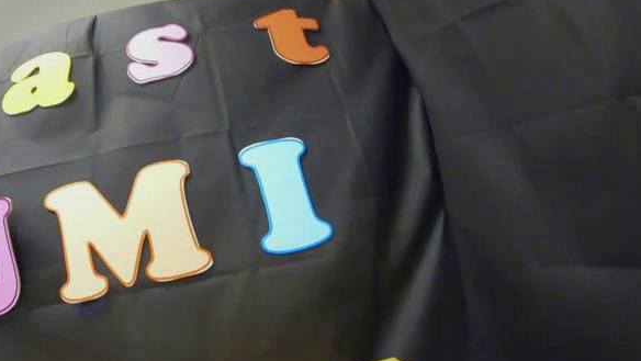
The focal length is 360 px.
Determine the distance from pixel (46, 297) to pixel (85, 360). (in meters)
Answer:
Roughly 0.201 meters in a straight line.
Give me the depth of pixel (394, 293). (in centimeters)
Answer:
Roughly 85.8 centimeters from the viewpoint.
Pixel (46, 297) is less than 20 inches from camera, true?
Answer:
No
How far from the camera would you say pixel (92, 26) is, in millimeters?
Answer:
It's about 957 millimeters away.
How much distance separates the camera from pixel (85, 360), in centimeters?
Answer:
Estimated at 58.6 centimeters.
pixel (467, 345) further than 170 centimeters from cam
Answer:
No
